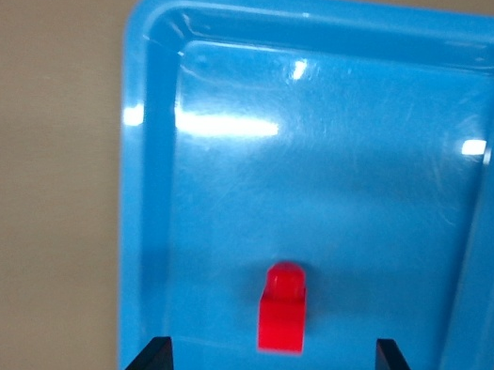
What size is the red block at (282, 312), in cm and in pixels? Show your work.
Physical span ~ 6.3 cm
Endpoints: (279, 353), (286, 261)
Span in pixels = sqrt((286 - 279)**2 + (353 - 261)**2) = 92 px
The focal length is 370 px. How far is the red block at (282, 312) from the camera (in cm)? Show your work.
Depth = focal length * physical span / span in pixels = 370 * 6.3 / 92 = 25.3 cm
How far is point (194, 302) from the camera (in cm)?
27.7
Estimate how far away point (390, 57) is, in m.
0.232
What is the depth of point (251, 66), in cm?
24.0
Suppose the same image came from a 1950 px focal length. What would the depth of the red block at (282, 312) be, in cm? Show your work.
Depth = focal length * physical span / span in pixels = 1950 * 6.3 / 92 = 133.5 cm
